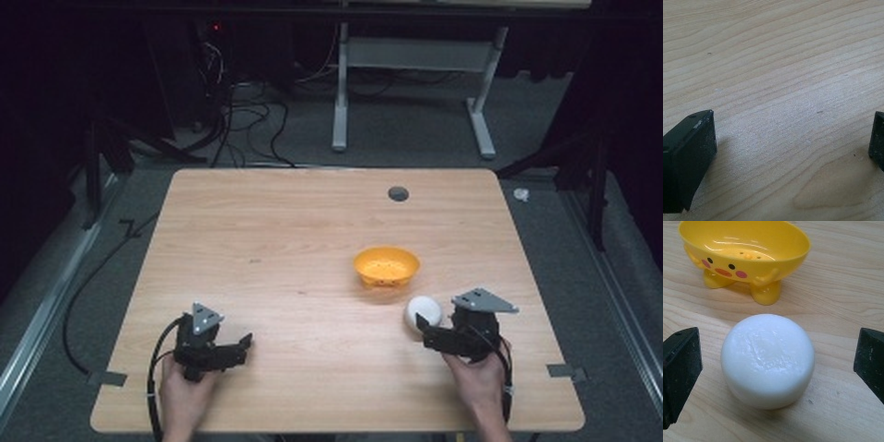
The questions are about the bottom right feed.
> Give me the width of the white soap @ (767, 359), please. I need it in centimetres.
6.0
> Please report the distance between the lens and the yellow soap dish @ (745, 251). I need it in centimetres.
21.4
